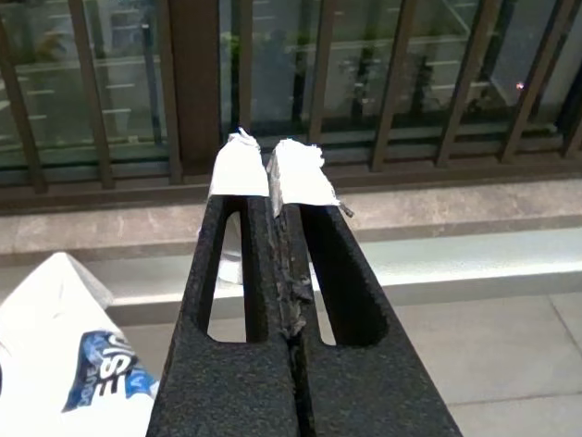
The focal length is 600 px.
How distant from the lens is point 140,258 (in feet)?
3.71

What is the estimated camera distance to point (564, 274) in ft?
4.36

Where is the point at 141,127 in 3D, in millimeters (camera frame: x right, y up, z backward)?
(-272, 166, -1054)

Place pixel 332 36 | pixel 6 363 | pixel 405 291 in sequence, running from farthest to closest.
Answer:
pixel 405 291 > pixel 332 36 > pixel 6 363

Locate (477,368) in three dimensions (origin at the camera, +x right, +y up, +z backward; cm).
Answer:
(35.5, -28.6, -123.7)

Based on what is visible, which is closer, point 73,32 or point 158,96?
point 73,32

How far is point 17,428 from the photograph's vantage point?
75.4cm

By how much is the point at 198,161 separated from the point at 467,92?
1.589ft

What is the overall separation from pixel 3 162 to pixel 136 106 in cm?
27.9

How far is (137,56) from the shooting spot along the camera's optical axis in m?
0.94

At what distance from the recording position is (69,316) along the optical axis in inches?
34.48

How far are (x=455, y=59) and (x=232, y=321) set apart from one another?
0.68 meters

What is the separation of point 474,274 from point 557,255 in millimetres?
166

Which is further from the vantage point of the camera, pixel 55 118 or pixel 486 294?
pixel 486 294

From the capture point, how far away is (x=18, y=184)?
1.07 meters

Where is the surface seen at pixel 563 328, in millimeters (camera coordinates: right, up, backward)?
(545, -219, -1312)

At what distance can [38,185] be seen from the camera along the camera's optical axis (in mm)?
1055

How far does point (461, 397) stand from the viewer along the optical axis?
1194 millimetres

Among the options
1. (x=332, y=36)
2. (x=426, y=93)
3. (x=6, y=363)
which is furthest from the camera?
(x=426, y=93)

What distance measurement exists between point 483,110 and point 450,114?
103 mm

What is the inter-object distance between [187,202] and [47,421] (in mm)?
488

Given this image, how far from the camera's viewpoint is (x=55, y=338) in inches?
33.18

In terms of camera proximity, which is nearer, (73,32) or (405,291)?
(73,32)
